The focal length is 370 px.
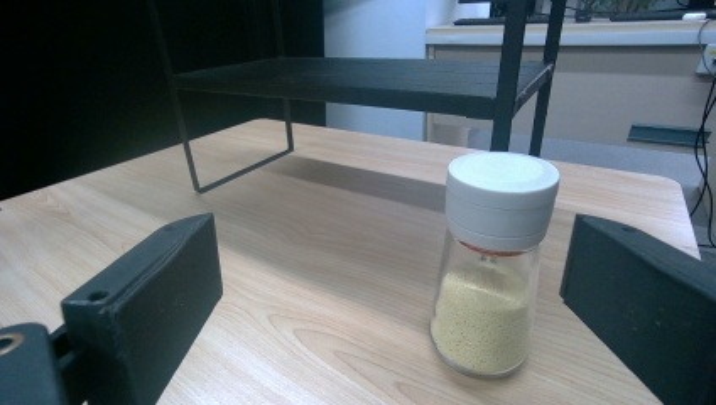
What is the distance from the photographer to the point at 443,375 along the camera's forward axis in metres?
0.26

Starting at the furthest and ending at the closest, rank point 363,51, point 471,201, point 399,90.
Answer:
point 363,51 > point 399,90 > point 471,201

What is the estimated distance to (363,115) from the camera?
1983 millimetres

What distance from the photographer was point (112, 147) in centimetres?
113.1

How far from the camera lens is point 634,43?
1.44 metres

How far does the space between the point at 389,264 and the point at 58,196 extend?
52.3cm

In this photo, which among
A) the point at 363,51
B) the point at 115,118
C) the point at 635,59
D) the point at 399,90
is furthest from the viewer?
the point at 363,51

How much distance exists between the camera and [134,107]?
3.825 feet

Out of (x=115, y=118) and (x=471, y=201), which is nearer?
(x=471, y=201)

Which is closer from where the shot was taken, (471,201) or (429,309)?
(471,201)

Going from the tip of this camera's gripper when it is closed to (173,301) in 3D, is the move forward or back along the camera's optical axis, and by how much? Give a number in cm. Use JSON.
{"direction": "back", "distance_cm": 4.0}

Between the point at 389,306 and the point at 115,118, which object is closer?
the point at 389,306

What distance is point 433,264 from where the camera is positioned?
1.255 ft

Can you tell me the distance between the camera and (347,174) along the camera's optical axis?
616mm

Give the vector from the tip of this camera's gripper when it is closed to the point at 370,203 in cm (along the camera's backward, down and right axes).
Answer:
(-40.5, -0.5, 1.0)

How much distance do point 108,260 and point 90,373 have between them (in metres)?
0.41

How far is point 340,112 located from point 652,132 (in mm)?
1457

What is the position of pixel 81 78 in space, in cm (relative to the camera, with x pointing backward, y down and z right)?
(-103.5, -35.2, -78.2)

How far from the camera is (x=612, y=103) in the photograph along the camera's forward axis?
5.129ft

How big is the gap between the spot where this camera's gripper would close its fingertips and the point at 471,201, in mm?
104

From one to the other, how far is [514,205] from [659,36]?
174.4 cm

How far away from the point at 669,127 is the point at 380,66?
5.482 feet

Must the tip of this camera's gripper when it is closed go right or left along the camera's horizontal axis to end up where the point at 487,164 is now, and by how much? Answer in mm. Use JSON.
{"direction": "right", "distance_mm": 70}

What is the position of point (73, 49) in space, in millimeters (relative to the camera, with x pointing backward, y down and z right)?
(-1005, -421, -782)

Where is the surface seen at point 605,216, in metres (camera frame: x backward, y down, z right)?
(-0.463, 0.018, 0.314)

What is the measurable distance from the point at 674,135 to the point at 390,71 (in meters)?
1.71

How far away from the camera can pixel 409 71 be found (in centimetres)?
40.7
